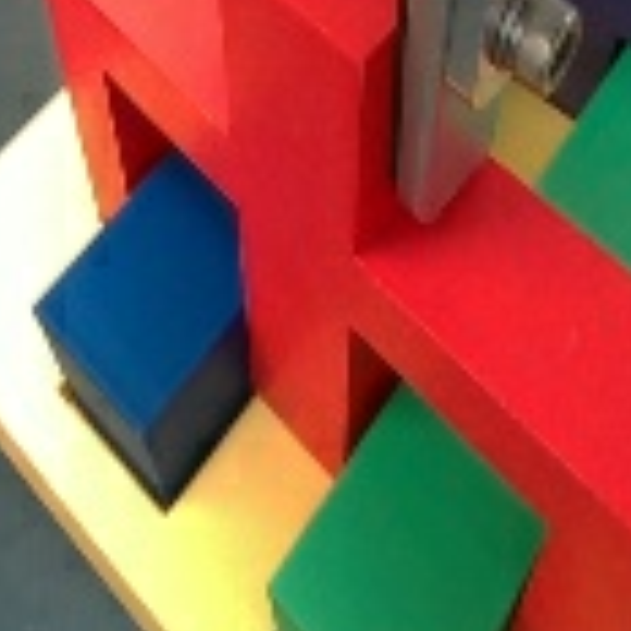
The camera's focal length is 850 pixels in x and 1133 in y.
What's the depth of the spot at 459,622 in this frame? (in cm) 15.2 cm, roughly.
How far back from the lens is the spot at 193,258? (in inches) Maybe 7.4 in.
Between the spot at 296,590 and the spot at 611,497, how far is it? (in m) Approximately 0.060 m.
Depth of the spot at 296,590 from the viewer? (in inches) Somewhere near 6.1 in.
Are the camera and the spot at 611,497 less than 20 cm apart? Yep
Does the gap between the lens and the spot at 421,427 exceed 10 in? Nope
